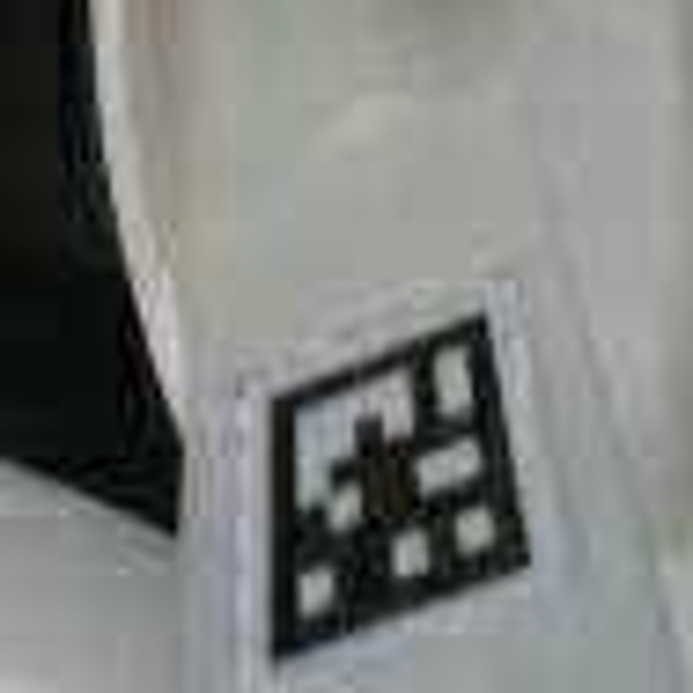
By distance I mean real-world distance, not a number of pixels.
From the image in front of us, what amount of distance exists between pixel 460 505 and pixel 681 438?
0.230 ft

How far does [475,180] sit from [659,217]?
1.77 inches

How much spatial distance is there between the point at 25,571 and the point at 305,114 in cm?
4.7

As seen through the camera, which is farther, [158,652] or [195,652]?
[158,652]

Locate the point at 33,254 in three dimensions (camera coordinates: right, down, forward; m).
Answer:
(-0.042, -0.007, 0.154)

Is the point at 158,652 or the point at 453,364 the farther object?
the point at 158,652

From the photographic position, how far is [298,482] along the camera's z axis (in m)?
0.091

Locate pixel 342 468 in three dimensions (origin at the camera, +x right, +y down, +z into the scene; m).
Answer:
(0.000, 0.005, 0.091)

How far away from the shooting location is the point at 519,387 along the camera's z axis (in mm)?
91

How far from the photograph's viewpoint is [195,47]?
13.8cm

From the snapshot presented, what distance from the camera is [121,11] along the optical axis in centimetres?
11.8

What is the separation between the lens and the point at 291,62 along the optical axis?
0.140 meters

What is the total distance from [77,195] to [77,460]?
21mm

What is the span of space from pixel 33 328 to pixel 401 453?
8.1cm

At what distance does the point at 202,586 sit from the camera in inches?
3.47

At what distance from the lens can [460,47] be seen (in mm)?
141

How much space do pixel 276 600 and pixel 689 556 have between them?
75 mm

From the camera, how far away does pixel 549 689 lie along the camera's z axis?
0.249ft

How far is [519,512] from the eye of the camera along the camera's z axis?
84 mm

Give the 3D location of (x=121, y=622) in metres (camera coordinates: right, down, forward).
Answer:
(-0.028, 0.019, 0.145)
